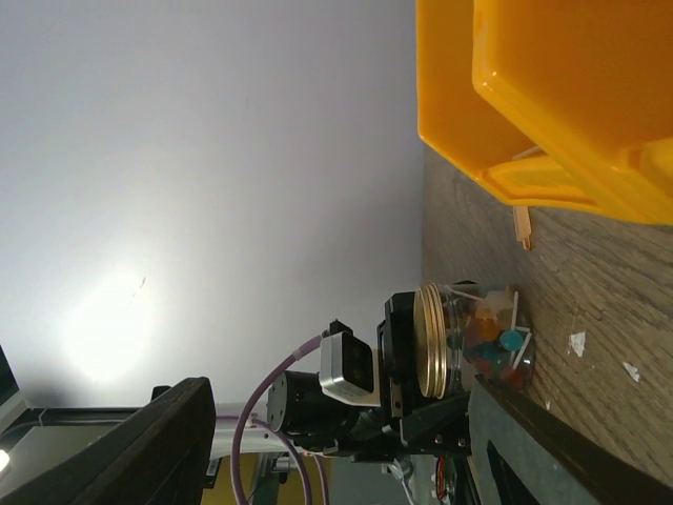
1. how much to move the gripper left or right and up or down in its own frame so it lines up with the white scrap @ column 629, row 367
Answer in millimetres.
123 right and 46 down
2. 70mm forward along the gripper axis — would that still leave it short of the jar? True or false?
True.
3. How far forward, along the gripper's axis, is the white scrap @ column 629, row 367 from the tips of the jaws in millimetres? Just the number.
66
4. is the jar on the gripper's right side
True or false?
True.
